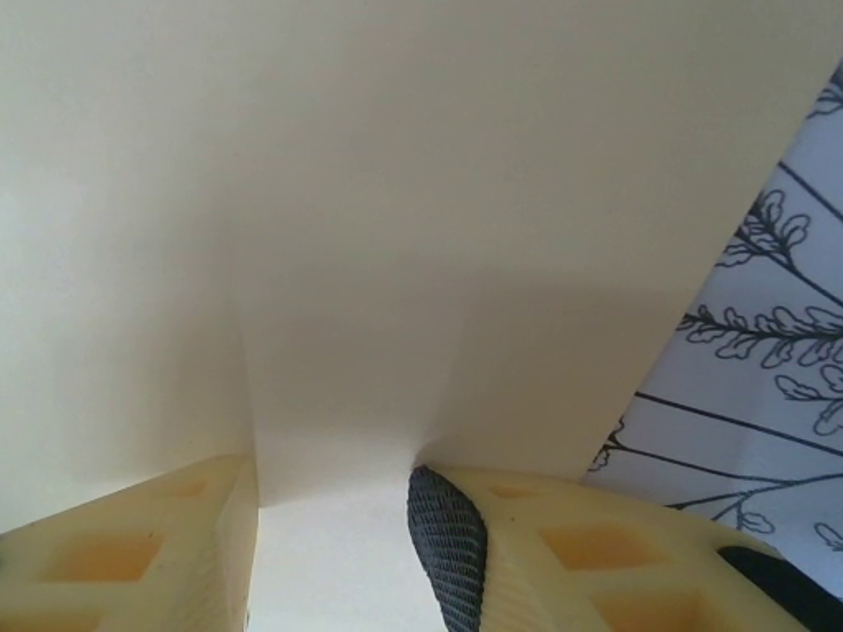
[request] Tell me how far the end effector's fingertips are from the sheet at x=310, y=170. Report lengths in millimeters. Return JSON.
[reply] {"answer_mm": 47}
